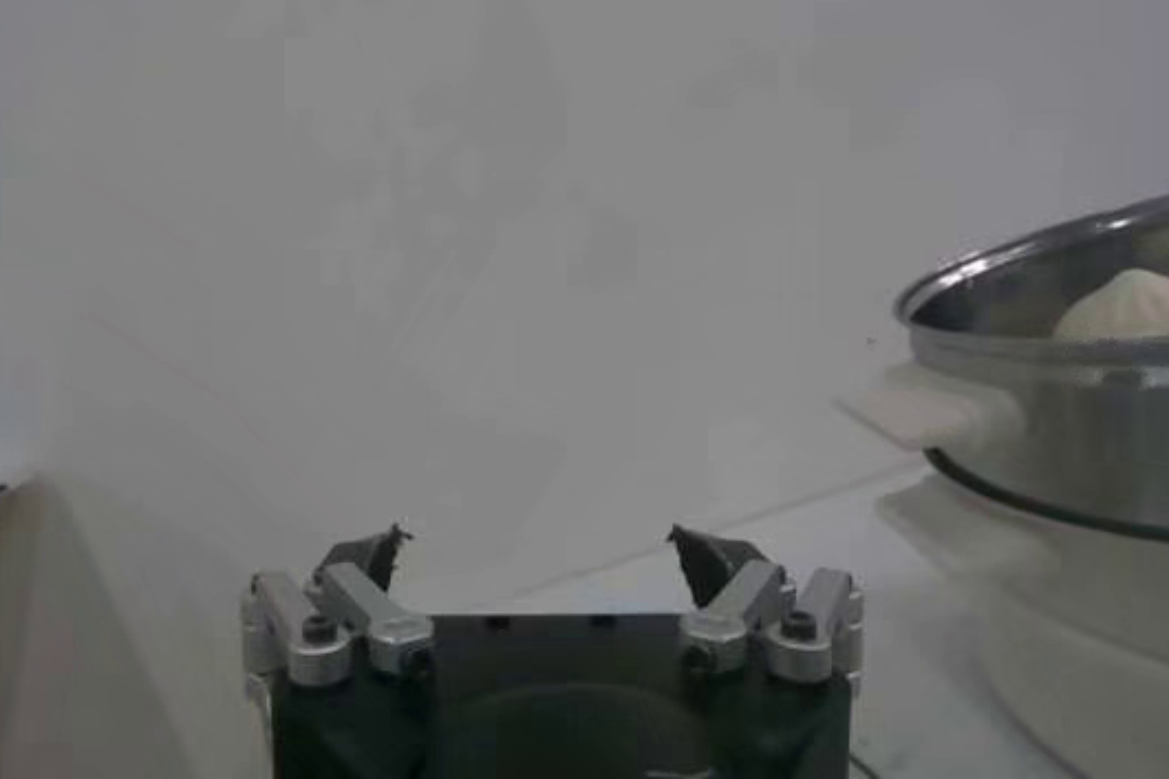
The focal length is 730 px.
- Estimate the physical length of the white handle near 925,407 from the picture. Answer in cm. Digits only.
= 6.0
